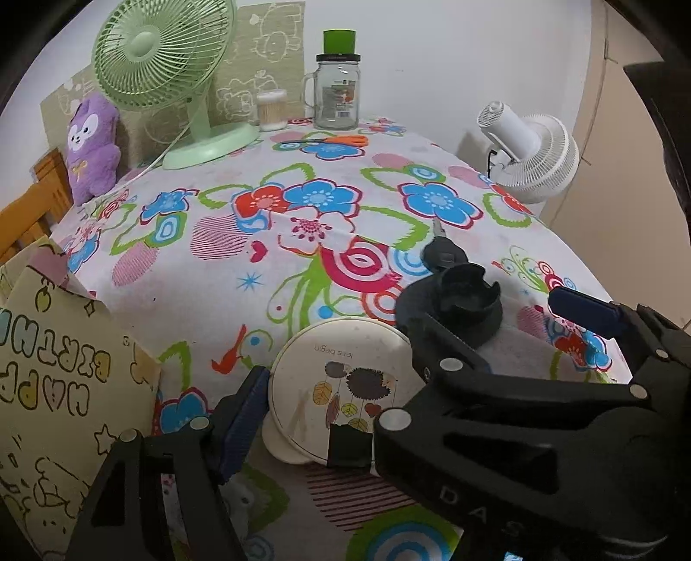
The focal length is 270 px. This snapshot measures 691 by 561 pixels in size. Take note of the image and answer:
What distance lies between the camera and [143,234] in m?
0.195

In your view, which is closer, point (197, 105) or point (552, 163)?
point (197, 105)

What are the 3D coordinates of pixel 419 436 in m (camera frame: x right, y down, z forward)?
(0.015, 0.029, 0.051)

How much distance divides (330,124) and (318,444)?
44.2cm

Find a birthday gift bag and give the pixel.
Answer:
(48, 389)

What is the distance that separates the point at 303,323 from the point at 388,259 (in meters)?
0.073

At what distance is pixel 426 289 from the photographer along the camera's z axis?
152 millimetres

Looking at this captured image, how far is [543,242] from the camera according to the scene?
0.203 m

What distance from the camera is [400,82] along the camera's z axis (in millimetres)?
440

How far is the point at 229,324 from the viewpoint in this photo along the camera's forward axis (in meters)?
0.139

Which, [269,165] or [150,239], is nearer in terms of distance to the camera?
[150,239]

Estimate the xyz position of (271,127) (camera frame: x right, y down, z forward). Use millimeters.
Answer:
(-137, -309, 385)

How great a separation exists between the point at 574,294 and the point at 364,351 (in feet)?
0.422

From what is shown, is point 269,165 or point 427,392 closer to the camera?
point 427,392

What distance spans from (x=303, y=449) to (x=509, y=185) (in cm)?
70.3

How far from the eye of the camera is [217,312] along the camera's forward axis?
0.144 metres

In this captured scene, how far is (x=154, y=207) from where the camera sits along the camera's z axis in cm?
22.6

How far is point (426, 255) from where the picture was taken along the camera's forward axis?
0.174 metres
